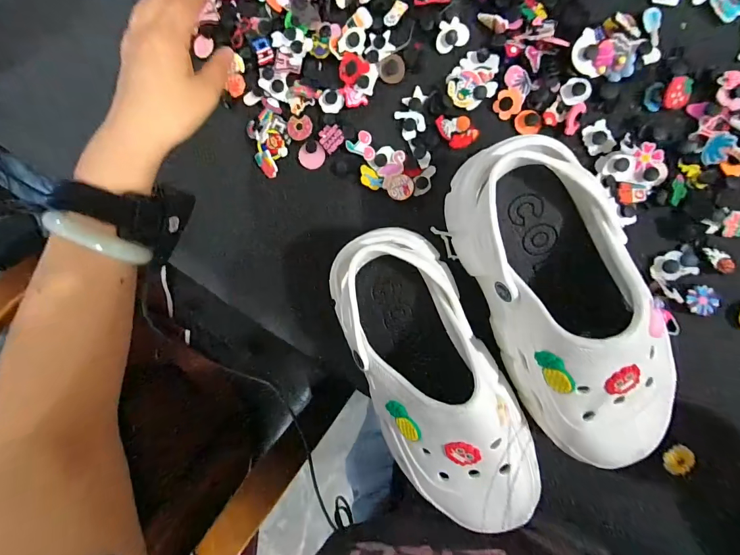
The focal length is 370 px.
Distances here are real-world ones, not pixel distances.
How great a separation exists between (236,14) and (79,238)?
0.271 m

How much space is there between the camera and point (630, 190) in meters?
0.309

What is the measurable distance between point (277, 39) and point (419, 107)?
153 mm

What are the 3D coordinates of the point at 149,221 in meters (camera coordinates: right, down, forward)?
(-0.185, -0.047, 0.307)

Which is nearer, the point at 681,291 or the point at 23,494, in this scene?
the point at 23,494

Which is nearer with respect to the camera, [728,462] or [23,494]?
[23,494]

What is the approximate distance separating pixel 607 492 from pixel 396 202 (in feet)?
1.186

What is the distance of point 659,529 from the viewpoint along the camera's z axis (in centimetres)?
33.7

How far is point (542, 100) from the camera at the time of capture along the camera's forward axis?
0.323 metres

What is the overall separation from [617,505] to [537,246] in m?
0.297

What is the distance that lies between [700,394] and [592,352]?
0.682ft

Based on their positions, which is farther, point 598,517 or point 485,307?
point 598,517

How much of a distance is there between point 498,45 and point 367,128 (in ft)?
0.445

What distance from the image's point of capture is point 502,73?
12.92 inches

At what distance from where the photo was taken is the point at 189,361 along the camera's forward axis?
802 millimetres

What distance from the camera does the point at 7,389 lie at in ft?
0.760

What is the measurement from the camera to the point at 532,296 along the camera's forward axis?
0.234 m

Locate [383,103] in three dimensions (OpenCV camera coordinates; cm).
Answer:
(1.3, -16.5, 34.8)

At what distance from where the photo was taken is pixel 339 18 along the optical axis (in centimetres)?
35.9

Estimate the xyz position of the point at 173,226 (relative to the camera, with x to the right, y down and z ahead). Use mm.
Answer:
(-173, -45, 323)

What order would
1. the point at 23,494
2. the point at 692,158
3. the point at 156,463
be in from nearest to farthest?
the point at 23,494 < the point at 692,158 < the point at 156,463

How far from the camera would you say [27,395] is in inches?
9.26

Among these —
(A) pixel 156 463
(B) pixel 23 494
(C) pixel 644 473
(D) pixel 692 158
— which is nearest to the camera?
(B) pixel 23 494
